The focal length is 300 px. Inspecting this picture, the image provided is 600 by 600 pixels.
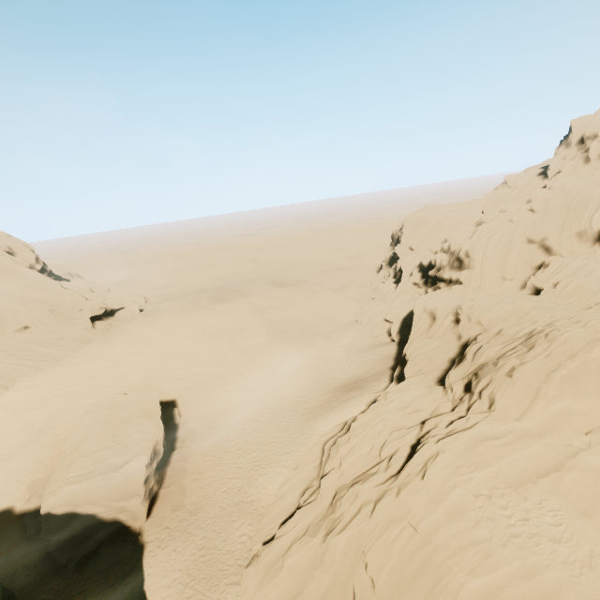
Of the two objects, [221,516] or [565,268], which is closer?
[221,516]

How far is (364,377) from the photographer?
33500mm

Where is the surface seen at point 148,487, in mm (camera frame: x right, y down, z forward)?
(-11631, 14368, 23047)

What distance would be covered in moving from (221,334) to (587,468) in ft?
122

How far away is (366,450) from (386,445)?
63.6 inches

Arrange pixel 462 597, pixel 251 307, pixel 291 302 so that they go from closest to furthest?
pixel 462 597
pixel 251 307
pixel 291 302

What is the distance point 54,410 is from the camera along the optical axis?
3066 centimetres

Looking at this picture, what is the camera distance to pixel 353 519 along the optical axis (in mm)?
14570

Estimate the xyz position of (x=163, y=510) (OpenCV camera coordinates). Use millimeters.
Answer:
(-10415, 16070, 22906)

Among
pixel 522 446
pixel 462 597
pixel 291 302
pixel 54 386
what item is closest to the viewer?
pixel 462 597

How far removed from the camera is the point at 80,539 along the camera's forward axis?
21312mm

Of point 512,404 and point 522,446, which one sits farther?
point 512,404

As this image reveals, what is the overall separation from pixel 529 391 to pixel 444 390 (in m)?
5.93

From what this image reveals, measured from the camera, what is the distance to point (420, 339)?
29.4 m

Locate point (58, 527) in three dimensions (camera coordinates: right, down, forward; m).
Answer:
(-16.77, 15.80, 20.84)

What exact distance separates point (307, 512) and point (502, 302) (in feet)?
69.1

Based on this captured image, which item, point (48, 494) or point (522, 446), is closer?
point (522, 446)

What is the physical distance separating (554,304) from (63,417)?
44.9 m

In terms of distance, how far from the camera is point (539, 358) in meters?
15.2

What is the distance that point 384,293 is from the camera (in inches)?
2089

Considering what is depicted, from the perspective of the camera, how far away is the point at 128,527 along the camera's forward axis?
2198 cm

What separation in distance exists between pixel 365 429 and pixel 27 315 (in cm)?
4397

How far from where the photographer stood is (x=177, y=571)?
758 inches
